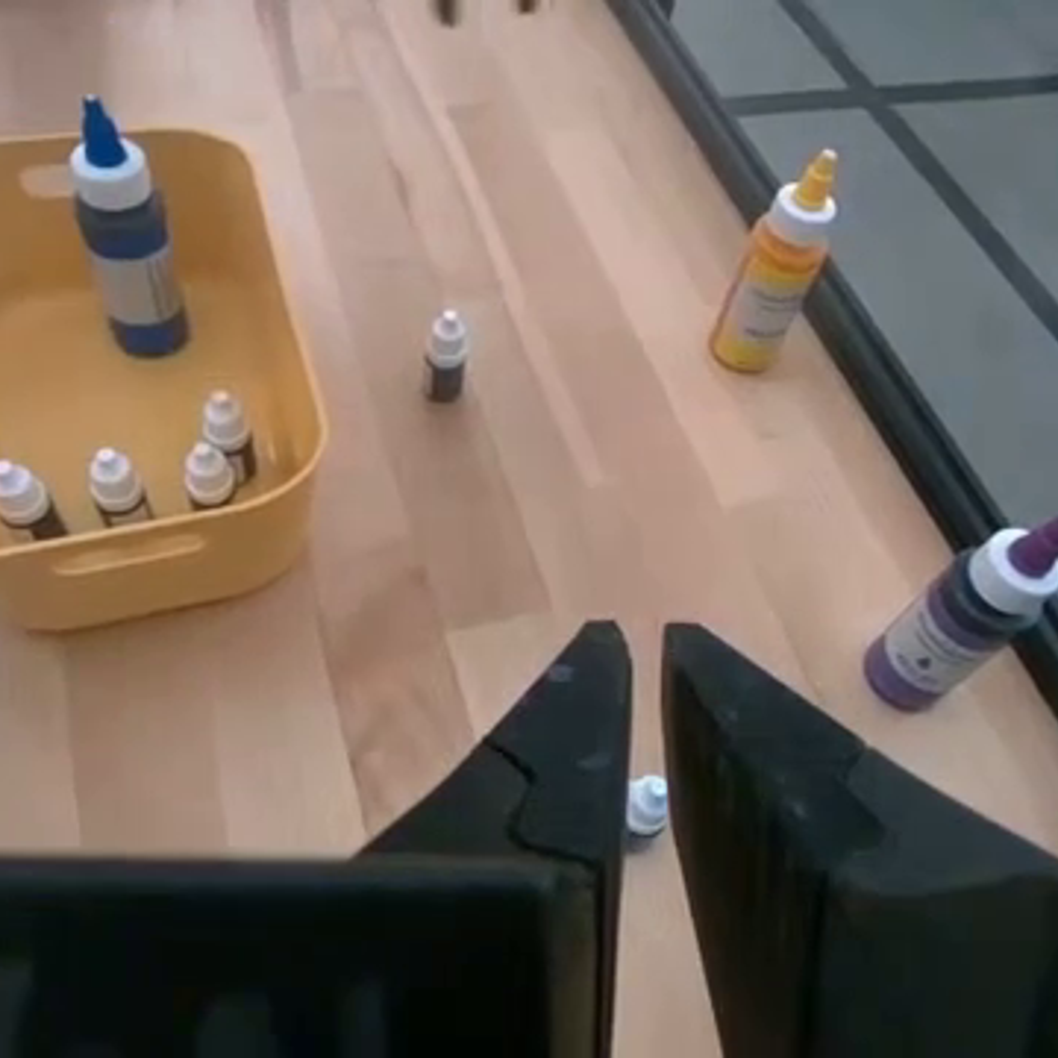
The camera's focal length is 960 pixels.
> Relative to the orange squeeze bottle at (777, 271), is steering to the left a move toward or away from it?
away from
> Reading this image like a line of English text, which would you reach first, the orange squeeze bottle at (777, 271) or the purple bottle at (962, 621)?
the orange squeeze bottle
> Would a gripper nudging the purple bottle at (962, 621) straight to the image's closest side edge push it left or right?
right
